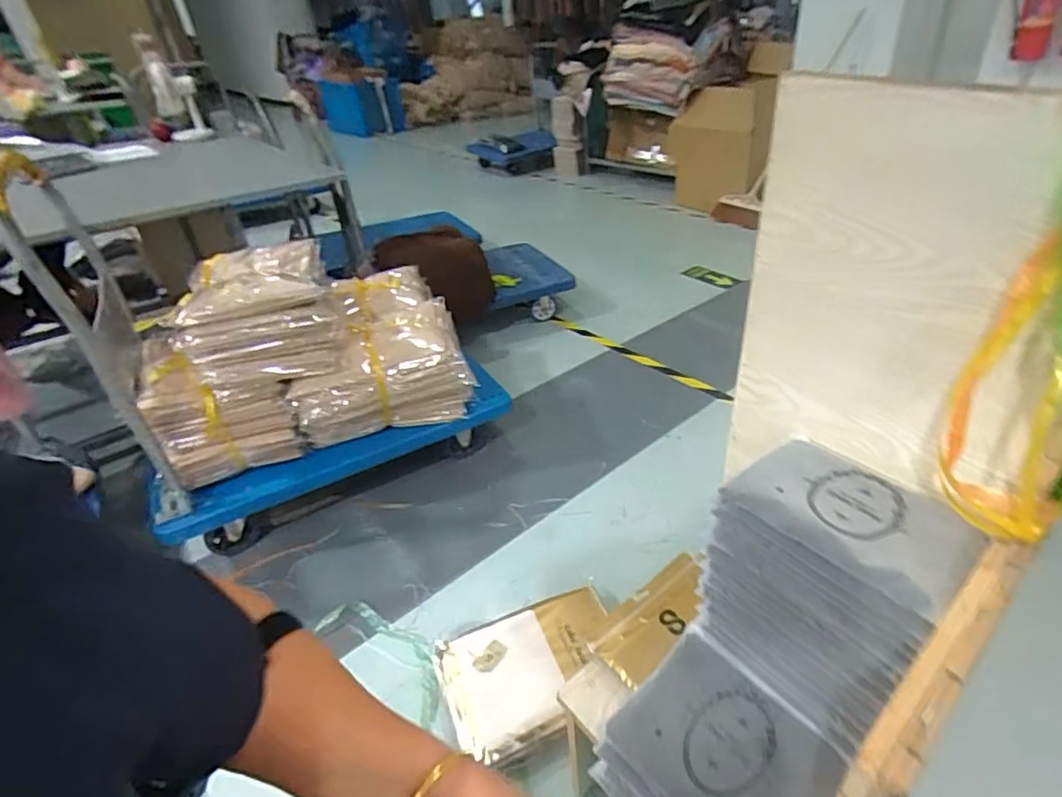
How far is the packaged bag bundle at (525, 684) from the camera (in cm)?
109.0
